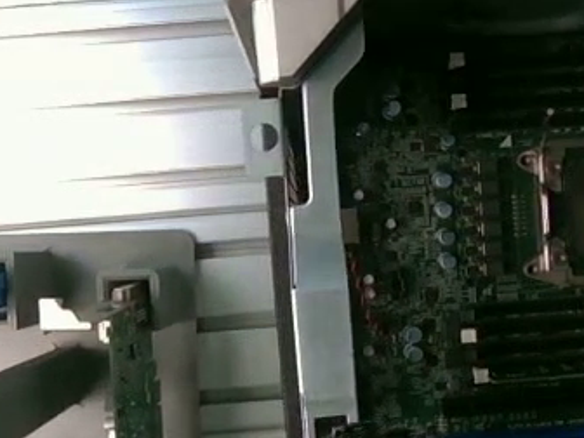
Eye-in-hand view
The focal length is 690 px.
Q: Estimate how far from the lens the spot at (79, 205) is.
A: Around 14.9 in.
Q: Along the viewing direction, how far away is the spot at (367, 383)?
A: 13.7 in from the camera.
Q: How far back from the lens is the spot at (11, 16)?
A: 15.0 in.
Q: how far is it the spot at (480, 301) to the spot at (11, 16)
A: Just about 11.5 in.
Q: What's the depth to the spot at (268, 423)?
A: Close to 14.5 in.
Q: I'd like the distance from the camera to the spot at (480, 301).
A: Somewhere near 13.6 in.
Q: How far is the spot at (79, 205) from the spot at (143, 127)?
A: Around 2.2 in.
Q: Q: distance between the spot at (367, 383) and the spot at (192, 395)?
A: Around 3.7 in.
